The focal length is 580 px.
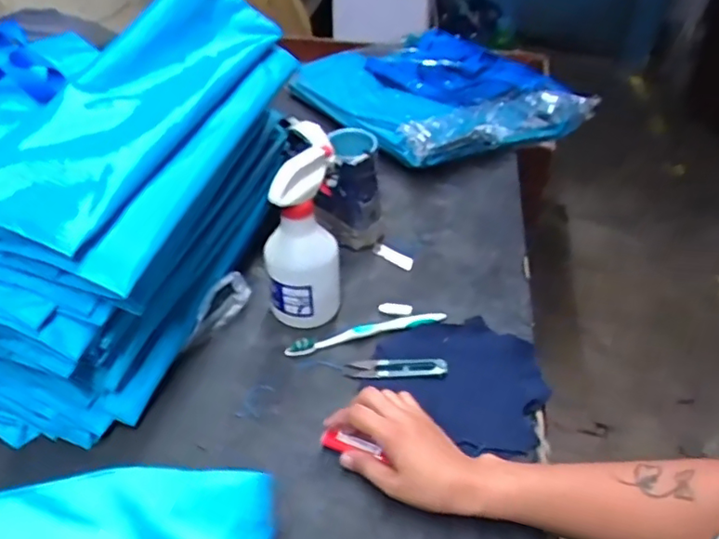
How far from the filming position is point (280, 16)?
191.0 cm

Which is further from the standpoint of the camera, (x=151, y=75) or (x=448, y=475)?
(x=151, y=75)

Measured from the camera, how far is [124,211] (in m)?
0.475

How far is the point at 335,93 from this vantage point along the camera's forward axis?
1015mm

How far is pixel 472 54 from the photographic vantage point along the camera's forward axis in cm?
114.4

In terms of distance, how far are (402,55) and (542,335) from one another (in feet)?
3.023

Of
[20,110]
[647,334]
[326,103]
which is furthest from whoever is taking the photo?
[647,334]

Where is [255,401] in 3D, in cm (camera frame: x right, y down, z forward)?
(-10.3, 13.1, 57.5)

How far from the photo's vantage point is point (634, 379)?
159.7 cm

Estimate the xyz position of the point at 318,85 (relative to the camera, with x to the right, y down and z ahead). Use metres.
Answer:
(-0.074, -0.330, 1.036)

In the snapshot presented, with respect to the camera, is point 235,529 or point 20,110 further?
point 20,110

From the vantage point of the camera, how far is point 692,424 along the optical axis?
1550mm

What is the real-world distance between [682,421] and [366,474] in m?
1.383

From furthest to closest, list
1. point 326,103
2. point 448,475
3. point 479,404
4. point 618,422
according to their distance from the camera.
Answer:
point 618,422 > point 326,103 > point 479,404 > point 448,475

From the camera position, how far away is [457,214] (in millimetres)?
812

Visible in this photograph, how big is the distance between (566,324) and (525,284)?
1104mm

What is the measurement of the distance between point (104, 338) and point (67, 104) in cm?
20.9

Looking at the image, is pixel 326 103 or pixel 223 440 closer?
pixel 223 440

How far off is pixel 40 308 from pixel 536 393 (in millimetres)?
453

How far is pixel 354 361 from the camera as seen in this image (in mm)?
608

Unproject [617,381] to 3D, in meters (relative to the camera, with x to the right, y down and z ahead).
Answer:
(0.702, 0.305, 1.577)

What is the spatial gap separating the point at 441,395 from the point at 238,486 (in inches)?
9.14

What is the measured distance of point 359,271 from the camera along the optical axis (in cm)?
71.5
